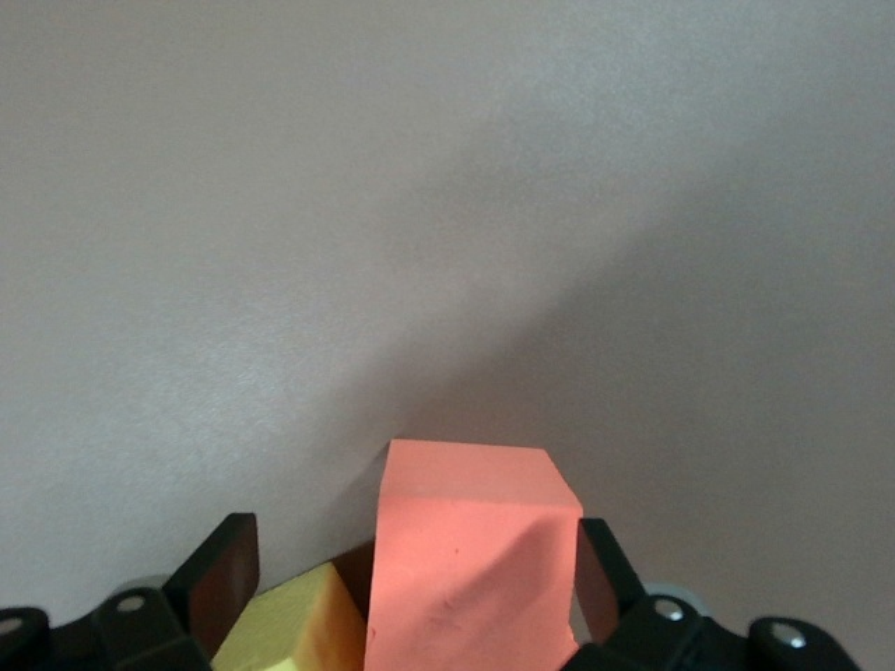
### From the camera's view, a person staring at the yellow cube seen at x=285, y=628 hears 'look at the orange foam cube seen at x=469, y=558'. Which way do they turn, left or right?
right

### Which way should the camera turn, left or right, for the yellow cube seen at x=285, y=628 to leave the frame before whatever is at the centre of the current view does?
right

